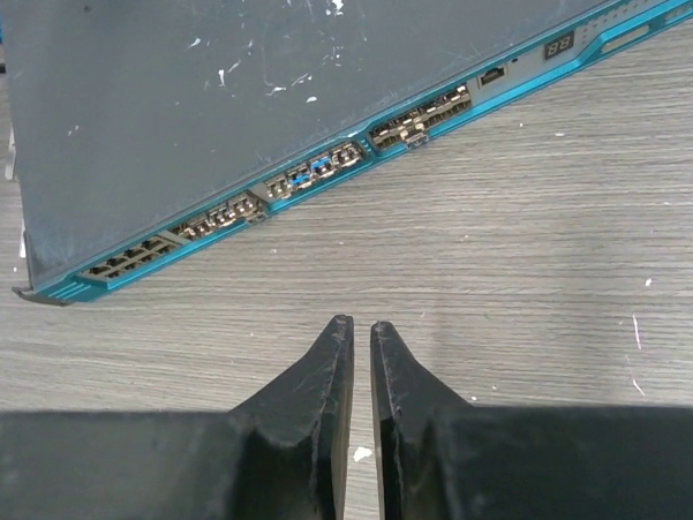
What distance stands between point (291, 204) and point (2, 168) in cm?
27.6

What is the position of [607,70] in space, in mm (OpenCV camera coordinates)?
(142, -103, 264)

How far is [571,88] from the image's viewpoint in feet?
0.884

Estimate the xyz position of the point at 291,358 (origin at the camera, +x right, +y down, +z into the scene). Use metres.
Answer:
(-0.032, 0.058, 0.293)

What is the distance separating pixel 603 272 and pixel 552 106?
96mm

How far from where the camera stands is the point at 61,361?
355 mm

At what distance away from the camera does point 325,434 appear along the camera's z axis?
8.2 cm

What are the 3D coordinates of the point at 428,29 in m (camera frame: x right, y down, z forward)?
(0.043, -0.120, 0.260)

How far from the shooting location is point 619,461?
0.032m

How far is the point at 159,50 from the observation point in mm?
326

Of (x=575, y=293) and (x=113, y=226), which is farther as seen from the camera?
(x=113, y=226)

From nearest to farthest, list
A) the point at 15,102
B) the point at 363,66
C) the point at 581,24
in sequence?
1. the point at 581,24
2. the point at 363,66
3. the point at 15,102

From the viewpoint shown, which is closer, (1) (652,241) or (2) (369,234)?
(1) (652,241)

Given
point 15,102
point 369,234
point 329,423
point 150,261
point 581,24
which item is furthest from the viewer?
point 15,102

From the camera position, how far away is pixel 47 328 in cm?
36.6

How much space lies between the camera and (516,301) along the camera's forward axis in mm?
255

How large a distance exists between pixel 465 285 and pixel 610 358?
0.079 metres

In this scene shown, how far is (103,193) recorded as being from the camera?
0.315 meters

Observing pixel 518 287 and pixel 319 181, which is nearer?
pixel 518 287

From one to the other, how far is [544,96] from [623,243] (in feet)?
0.305

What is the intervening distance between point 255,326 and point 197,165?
0.101 m

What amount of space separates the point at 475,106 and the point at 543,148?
0.045 m

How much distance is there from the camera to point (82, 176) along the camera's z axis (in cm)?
32.5
